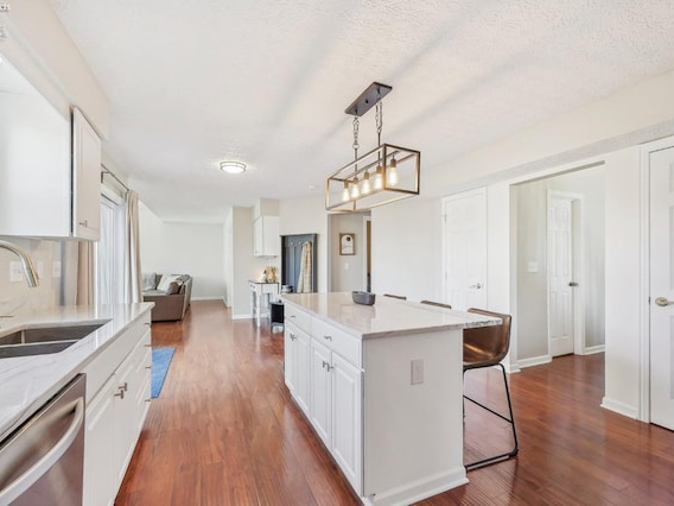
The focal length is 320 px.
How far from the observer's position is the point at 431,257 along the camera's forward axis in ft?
15.5

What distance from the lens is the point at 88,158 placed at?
2151 mm

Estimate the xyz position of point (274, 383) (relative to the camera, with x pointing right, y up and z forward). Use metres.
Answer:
(-0.62, -1.31, 3.25)

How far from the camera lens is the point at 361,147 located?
349 cm

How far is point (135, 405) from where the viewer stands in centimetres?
201

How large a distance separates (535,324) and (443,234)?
1.57 metres

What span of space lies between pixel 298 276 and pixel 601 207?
4.94 metres

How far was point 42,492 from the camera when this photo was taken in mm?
857

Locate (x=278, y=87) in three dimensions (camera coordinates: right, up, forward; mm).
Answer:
(-408, 1160, 2267)

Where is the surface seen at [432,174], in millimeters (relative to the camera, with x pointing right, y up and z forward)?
(1255, 1029, 4175)

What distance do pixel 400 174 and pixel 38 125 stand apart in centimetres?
381

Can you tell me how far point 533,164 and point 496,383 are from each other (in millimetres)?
2157

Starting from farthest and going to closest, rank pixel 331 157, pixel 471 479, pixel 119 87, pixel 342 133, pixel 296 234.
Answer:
pixel 296 234, pixel 331 157, pixel 342 133, pixel 119 87, pixel 471 479

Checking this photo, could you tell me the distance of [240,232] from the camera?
7.13m

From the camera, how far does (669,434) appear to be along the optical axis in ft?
7.32

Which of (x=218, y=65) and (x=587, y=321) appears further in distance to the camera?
(x=587, y=321)

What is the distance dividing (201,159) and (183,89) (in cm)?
167

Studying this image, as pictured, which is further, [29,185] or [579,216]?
[579,216]

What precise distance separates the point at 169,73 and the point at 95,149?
76 centimetres

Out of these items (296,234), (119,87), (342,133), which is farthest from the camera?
(296,234)

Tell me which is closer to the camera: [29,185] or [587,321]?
[29,185]

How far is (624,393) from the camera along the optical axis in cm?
254

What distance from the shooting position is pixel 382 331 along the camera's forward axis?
1.57m
